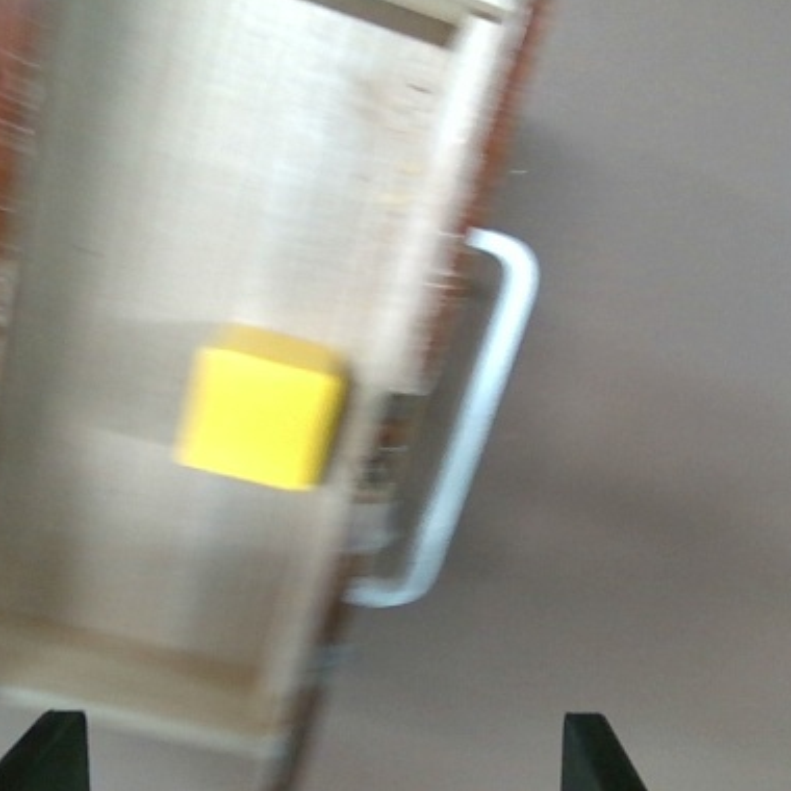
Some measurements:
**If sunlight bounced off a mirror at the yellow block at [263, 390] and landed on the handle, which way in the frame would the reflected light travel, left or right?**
right

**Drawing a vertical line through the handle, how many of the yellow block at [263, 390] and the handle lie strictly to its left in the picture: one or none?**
one

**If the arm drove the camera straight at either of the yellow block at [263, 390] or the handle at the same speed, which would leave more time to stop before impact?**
the handle

